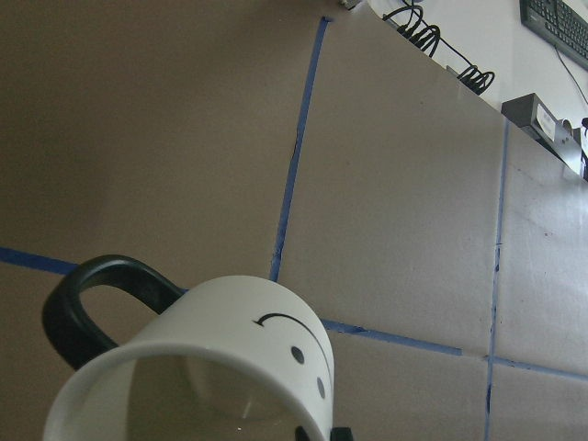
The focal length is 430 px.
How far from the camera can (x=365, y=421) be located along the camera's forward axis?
475 mm

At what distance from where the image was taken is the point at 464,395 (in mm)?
580

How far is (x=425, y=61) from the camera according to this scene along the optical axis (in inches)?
23.58

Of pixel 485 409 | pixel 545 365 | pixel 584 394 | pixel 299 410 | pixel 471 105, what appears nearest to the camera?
pixel 299 410

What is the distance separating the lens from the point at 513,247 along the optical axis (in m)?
0.69

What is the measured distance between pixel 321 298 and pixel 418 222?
18.8 centimetres

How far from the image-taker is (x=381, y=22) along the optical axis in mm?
553

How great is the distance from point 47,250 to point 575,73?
132.7 centimetres

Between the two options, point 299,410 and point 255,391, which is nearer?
point 299,410

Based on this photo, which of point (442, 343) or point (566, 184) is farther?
point (566, 184)

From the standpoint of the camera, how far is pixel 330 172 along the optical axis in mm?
480

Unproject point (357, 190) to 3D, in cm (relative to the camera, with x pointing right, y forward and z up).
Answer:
(7.5, 50.2, 3.7)

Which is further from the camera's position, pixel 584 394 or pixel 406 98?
pixel 584 394

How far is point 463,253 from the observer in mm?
609

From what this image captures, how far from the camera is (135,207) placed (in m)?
0.35

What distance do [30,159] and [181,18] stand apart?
185mm

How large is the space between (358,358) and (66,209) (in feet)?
1.09

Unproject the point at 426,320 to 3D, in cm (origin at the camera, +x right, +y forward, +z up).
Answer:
(17.1, 55.1, -12.7)

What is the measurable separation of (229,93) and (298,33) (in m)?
0.12

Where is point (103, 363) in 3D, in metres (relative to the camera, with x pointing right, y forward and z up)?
(-0.056, 0.125, -0.041)

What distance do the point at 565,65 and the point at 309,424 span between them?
51.31 inches

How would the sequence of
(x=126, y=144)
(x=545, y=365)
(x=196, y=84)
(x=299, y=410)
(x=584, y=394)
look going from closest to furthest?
(x=299, y=410), (x=126, y=144), (x=196, y=84), (x=545, y=365), (x=584, y=394)

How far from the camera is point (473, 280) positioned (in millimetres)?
616
